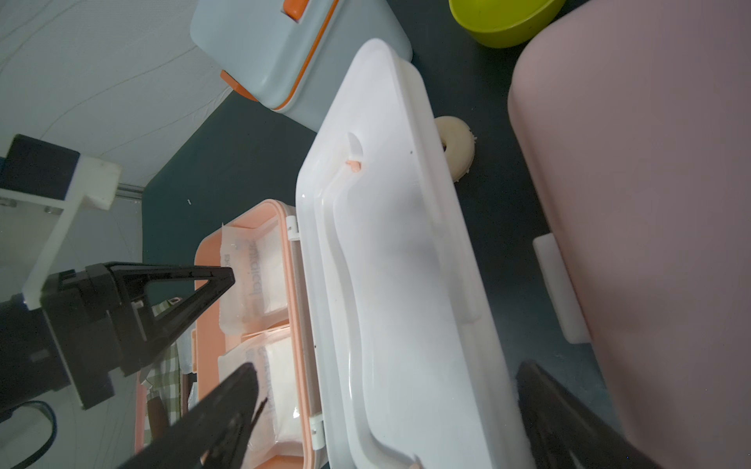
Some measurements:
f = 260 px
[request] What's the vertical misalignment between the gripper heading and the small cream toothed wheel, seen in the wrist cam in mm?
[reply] up: 46 millimeters
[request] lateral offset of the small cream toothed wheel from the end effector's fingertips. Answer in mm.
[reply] right: 74 millimeters
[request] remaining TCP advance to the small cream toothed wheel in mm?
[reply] 214 millimeters
